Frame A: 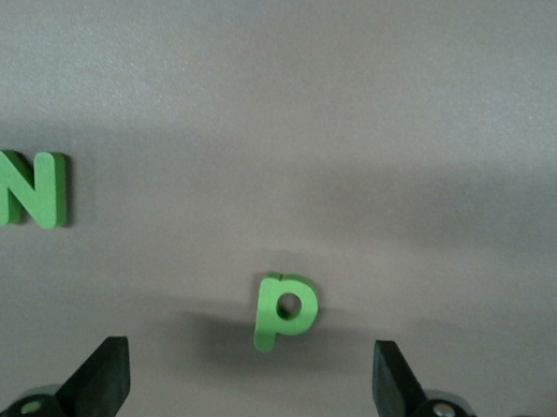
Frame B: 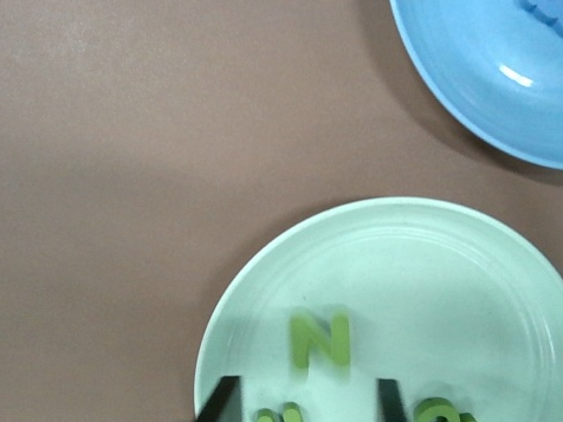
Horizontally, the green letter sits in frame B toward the right.
